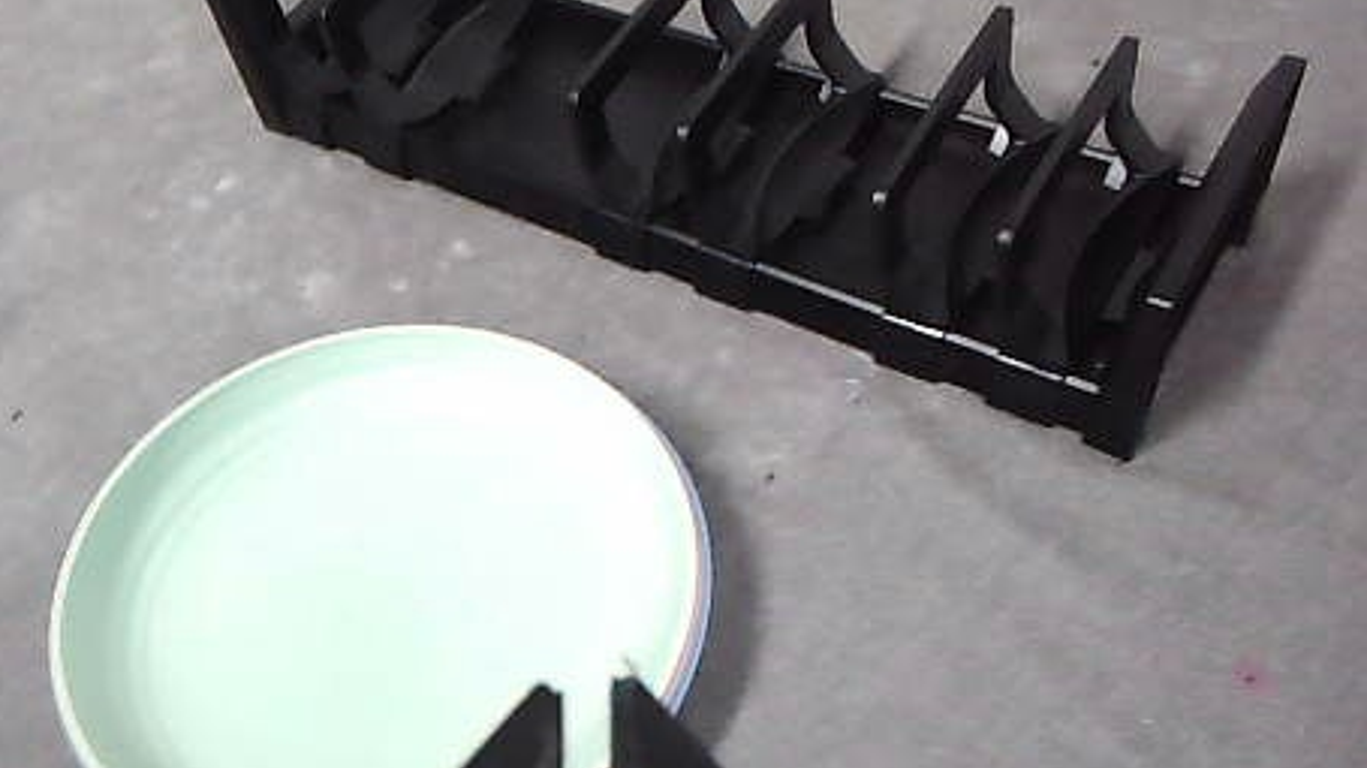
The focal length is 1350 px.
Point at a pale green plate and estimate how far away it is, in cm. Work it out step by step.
Pixel: (392, 528)
Edges: (59, 696), (697, 509)
Apparent size = sqrt((697 - 59)^2 + (696 - 509)^2) = 665 px
Physical size: about 21.1 cm
Depth = focal length * physical size / apparent size = 1350 * 21.1 / 665 = 42.8 cm
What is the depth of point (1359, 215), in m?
0.497
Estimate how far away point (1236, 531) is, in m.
0.432
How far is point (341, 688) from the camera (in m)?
0.439
